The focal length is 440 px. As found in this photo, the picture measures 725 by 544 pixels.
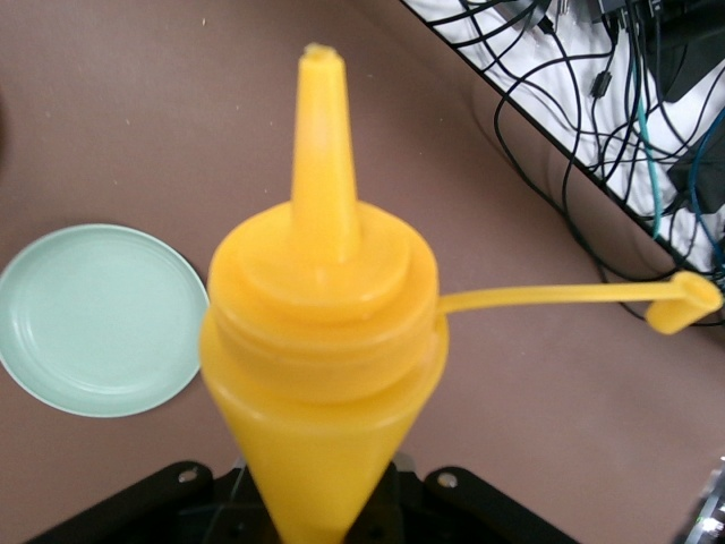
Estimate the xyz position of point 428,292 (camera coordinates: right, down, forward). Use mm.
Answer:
(12, 4, 83)

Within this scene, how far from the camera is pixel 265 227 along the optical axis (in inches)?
3.33

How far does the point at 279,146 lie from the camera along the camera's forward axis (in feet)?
1.564

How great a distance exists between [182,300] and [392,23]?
38.3cm

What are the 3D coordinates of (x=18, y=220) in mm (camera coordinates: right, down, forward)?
(-340, -52, 426)

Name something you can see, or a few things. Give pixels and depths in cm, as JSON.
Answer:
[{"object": "yellow squeeze bottle", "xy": [323, 375], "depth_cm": 8.0}]

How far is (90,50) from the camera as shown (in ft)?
1.374

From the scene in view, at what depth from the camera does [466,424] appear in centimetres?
59.3

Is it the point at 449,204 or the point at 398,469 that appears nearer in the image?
the point at 398,469

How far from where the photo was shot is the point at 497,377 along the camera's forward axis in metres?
0.594

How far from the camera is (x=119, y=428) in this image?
18.99 inches

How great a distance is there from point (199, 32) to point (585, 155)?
0.487m

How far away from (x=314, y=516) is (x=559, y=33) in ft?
2.006

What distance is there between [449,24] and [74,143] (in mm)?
422

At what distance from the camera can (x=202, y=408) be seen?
501mm

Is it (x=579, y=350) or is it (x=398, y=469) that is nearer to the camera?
(x=398, y=469)

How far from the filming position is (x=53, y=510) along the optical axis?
479mm

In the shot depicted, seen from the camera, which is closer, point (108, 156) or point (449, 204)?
point (108, 156)
